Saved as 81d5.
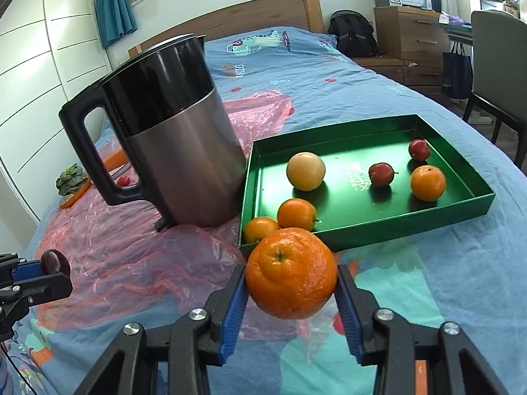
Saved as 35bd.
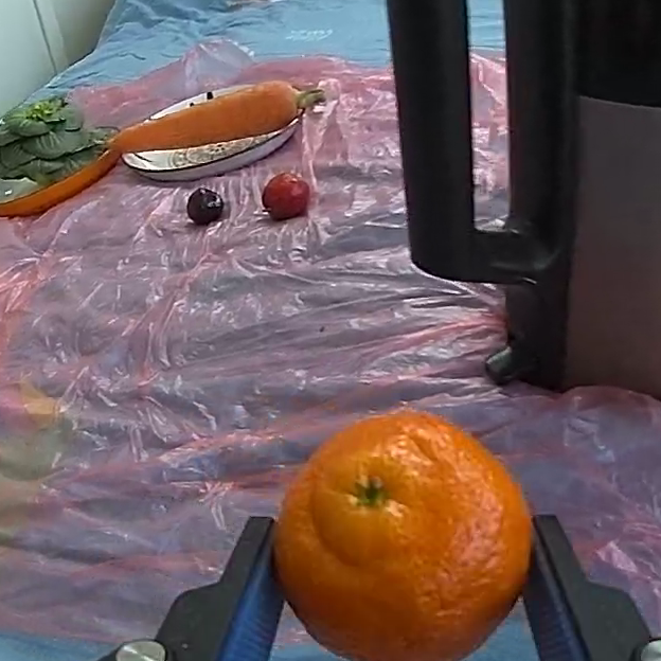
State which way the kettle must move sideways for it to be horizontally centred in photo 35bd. left
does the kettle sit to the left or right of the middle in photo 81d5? left
